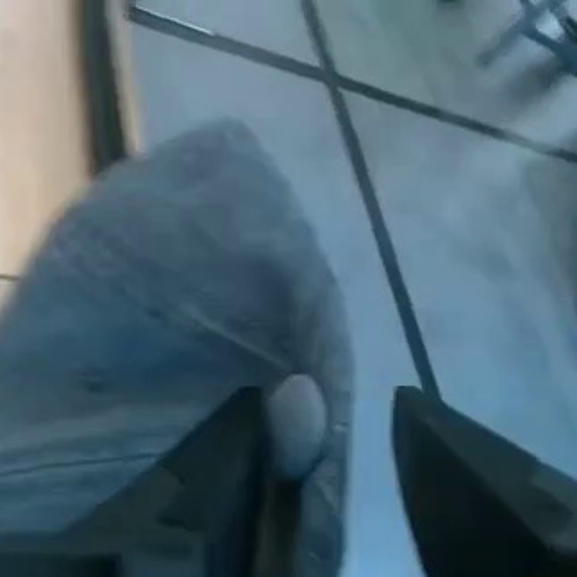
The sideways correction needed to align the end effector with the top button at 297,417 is 0.5cm left.
